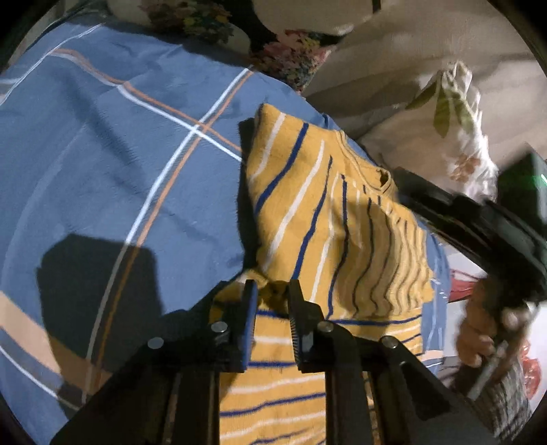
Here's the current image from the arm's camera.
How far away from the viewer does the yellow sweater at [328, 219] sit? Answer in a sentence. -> Measured from the camera, the yellow sweater at [328, 219] is 18.2 cm away.
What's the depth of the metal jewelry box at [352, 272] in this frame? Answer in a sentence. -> I'd need a view that shows the metal jewelry box, and this one doesn't.
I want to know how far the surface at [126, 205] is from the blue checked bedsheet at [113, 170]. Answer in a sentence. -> The real-world distance between the surface at [126, 205] and the blue checked bedsheet at [113, 170] is approximately 2.6 cm.
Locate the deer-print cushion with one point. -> I'd need a view that shows the deer-print cushion, and this one doesn't.
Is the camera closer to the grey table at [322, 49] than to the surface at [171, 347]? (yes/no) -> I don't see the grey table anywhere in the frame.
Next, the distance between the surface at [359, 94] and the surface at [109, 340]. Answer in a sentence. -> The segment joining the surface at [359, 94] and the surface at [109, 340] has a length of 41.3 cm.
